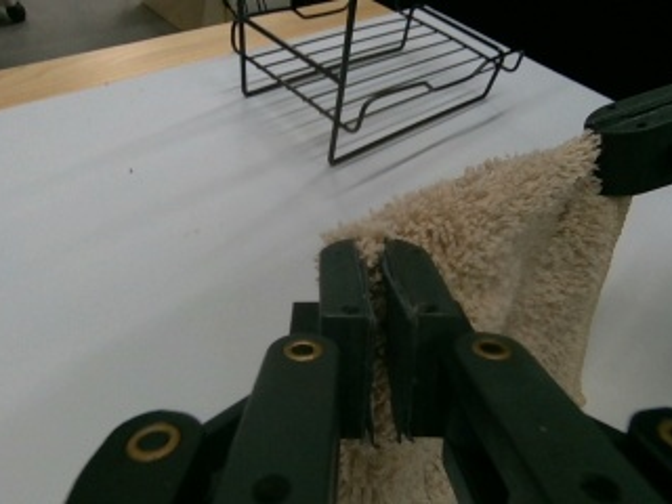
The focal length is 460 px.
viewer distance to the terry cloth near column 509, row 229 (inches): 5.0
viewer distance to the surface at column 156, row 421 (inches): 2.3
viewer distance to the surface at column 387, row 360 (inches): 3.7
viewer distance to the surface at column 418, row 418 (inches): 3.1
